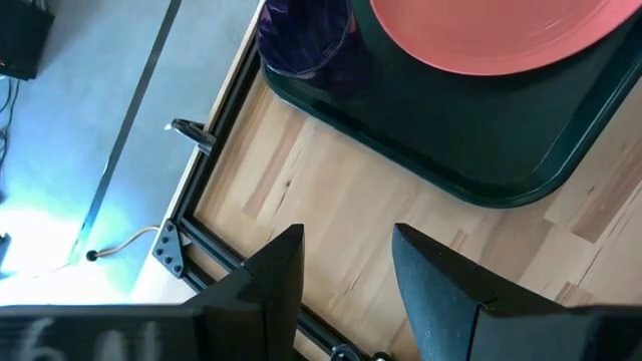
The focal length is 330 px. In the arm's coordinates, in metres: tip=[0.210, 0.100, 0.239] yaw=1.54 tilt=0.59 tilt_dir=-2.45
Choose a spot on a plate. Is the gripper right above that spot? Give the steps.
Plate: pixel (471, 36)
Going straight down, the gripper lands at: (431, 218)
Gap right in the picture: about 0.046 m
Gap up in the picture: about 0.181 m
Picture right, in the arm's axes = (cos(yaw), sin(yaw)) = (cos(1.54), sin(1.54)) = (0.031, 1.000)
Picture up, in the arm's axes = (-sin(yaw), cos(yaw)) = (-1.000, 0.031)
Move = gap right * picture right + gap up * picture up = 0.046 * (0.031, 1.000) + 0.181 * (-1.000, 0.031) = (-0.180, 0.052) m
New position = tip + move = (0.210, 0.100) + (-0.180, 0.052) = (0.030, 0.152) m
Distance to move = sqrt((-0.180)^2 + 0.052^2) = 0.187 m
Lined up (within 0.02 m)? 0.187 >= 0.02, so no
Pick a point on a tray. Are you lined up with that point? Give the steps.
Tray: pixel (494, 134)
Going straight down, the gripper lands at: (431, 218)
Gap right in the picture: about 0.062 m
Gap up in the picture: about 0.082 m
Picture right, in the arm's axes = (cos(yaw), sin(yaw)) = (cos(1.54), sin(1.54)) = (0.031, 1.000)
Picture up, in the arm's axes = (-sin(yaw), cos(yaw)) = (-1.000, 0.031)
Move = gap right * picture right + gap up * picture up = 0.062 * (0.031, 1.000) + 0.082 * (-1.000, 0.031) = (-0.080, 0.065) m
New position = tip + move = (0.210, 0.100) + (-0.080, 0.065) = (0.130, 0.165) m
Distance to move = sqrt((-0.080)^2 + 0.065^2) = 0.103 m
Lined up (within 0.02 m)? 0.103 >= 0.02, so no
